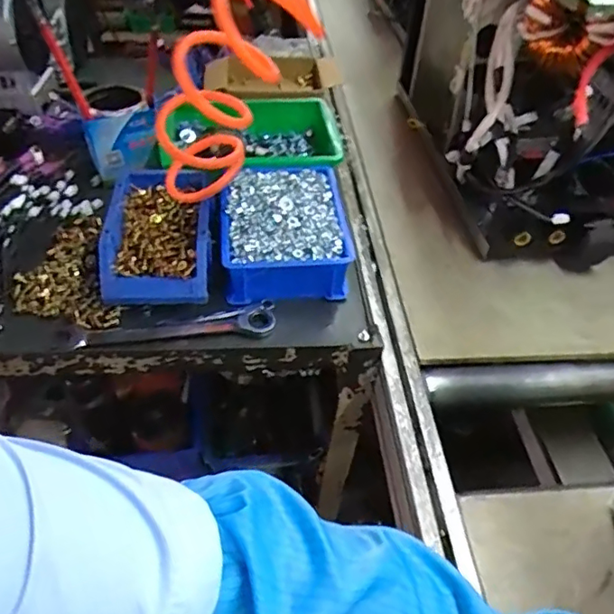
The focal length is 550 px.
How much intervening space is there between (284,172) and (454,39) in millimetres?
520

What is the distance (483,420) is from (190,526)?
2.302 ft

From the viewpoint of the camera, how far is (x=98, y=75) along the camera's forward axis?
92.0 centimetres

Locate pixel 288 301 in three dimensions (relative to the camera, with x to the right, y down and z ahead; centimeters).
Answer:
(-2.2, -0.7, 65.6)

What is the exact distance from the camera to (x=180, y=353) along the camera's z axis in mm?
580

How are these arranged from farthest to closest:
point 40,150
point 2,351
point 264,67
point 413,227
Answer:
point 40,150 > point 413,227 > point 2,351 > point 264,67

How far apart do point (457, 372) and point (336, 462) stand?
0.24 metres

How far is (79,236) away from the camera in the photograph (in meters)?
0.69

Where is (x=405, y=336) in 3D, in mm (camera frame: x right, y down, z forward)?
(115, 34, 645)

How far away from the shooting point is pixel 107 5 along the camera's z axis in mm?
1959

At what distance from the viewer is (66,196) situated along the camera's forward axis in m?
0.76

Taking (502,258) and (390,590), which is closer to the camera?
(390,590)

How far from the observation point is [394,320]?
0.66 m

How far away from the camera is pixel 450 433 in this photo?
88.5 centimetres

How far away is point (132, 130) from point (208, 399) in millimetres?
480

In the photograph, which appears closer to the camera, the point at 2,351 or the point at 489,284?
the point at 2,351

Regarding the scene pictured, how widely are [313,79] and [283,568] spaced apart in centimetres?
91.1

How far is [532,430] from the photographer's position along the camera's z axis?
864 mm

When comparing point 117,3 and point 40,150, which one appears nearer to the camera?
point 40,150

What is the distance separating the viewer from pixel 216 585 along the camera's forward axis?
9.80 inches

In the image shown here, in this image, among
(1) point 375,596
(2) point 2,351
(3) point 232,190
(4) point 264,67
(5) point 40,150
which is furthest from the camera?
(5) point 40,150

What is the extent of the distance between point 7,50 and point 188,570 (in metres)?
0.78

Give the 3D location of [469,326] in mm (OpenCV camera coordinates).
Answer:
(200, 24, 679)
